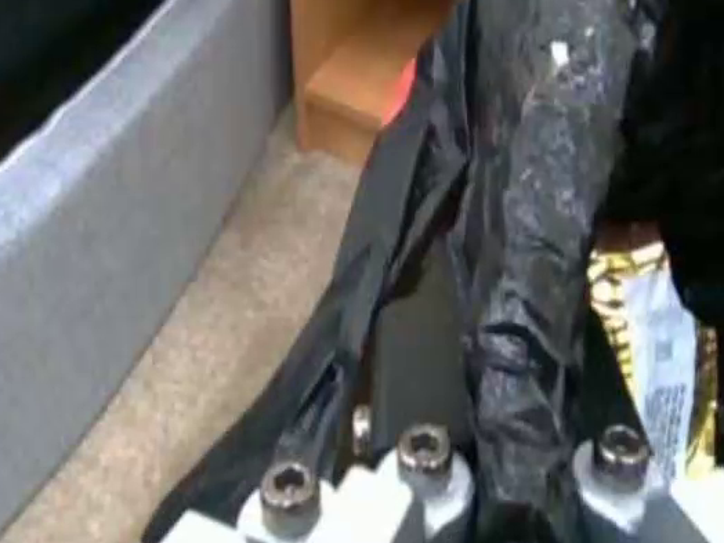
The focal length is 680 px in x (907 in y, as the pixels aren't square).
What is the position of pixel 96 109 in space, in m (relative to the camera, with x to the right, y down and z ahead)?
(-0.199, -0.091, 0.528)

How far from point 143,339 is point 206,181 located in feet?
0.417

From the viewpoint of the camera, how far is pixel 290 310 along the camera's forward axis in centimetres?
66.0

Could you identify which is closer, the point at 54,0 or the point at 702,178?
the point at 702,178

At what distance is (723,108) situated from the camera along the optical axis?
189mm

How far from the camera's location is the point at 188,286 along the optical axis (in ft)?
2.196

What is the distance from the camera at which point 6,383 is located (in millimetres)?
488

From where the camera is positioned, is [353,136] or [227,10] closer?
[227,10]

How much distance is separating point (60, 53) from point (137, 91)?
5.8 centimetres

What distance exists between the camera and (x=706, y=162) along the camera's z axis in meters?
0.205

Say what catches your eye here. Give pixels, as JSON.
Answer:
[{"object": "gold-edged snack wrapper", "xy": [648, 353]}]

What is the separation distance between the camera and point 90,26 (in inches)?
21.14

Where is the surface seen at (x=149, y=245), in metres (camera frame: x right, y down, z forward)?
(-0.180, -0.017, 0.595)

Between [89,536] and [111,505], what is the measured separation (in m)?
0.024

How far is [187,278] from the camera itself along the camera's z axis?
2.166 ft

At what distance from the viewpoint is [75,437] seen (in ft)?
1.853

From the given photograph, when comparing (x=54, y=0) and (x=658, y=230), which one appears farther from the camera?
(x=54, y=0)

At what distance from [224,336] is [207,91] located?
0.169 m
